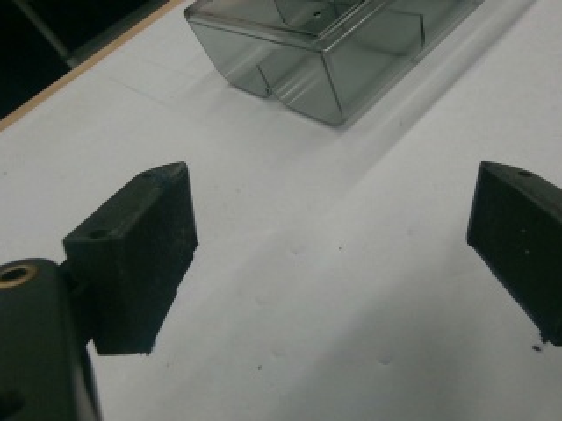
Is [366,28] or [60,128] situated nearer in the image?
[366,28]

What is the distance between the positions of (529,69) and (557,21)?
38mm

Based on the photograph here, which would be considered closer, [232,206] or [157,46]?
[232,206]

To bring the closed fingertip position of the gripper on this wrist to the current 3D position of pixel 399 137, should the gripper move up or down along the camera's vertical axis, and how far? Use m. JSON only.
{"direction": "up", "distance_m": 0.028}

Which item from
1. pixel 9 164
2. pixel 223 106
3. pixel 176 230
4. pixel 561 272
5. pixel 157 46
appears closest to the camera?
pixel 561 272

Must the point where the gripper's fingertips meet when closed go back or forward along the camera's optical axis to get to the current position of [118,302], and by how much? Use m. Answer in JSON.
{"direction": "back", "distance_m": 0.032}

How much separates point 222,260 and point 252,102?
4.35 inches

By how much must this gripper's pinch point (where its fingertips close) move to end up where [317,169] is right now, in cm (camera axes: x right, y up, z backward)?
(0.3, 1.5, -6.8)

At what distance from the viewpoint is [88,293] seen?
0.243ft

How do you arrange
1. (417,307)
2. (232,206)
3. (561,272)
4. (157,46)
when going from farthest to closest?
(157,46) > (232,206) > (417,307) > (561,272)

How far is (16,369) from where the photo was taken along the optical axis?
0.173ft

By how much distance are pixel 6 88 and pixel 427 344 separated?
5.468 feet

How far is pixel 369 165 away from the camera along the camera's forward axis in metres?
0.164

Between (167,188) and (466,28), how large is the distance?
189 millimetres

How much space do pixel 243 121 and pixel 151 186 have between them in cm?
13.8

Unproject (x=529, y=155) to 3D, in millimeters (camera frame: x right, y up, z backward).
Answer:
(94, 21, -136)

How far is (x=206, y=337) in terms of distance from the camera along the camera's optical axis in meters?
0.143

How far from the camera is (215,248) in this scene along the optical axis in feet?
0.554

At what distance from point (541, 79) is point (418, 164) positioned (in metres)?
0.068

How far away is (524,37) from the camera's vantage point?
6.95 inches

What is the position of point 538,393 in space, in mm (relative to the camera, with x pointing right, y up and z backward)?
(67, -48, -93)

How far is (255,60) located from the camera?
0.664 ft

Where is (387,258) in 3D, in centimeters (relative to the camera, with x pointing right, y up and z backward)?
(3.8, -1.7, -13.3)

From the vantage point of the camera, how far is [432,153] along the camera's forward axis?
154 millimetres

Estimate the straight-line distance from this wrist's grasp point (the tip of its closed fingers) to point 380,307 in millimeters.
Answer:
44

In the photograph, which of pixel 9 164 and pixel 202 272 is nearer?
pixel 202 272

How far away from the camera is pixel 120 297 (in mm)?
75
